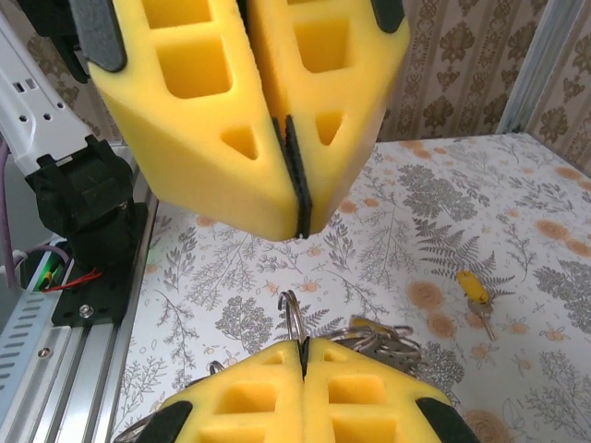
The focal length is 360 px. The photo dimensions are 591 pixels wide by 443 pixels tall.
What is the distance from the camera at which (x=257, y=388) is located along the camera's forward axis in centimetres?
7.0

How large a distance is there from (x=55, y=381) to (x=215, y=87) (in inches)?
14.85

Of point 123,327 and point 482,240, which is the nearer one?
point 123,327

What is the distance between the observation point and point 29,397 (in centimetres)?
31.8

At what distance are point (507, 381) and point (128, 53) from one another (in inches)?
15.61

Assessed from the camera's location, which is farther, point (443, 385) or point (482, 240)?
point (482, 240)

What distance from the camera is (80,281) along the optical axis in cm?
39.9

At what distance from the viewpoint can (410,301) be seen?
1.322 ft

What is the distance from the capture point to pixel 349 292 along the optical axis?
0.413m

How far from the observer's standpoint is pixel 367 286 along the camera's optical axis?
0.419m

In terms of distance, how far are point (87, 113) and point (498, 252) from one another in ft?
2.284

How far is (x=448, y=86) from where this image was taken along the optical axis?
0.724 meters

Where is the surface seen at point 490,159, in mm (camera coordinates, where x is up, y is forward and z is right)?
(112, 646, 348)

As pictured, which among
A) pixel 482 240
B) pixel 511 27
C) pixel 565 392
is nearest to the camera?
pixel 565 392

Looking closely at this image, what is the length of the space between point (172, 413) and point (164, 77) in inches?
2.24

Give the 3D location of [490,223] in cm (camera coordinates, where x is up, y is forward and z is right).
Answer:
(-0.4, 50.7, 27.2)

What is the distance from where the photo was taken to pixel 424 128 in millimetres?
777
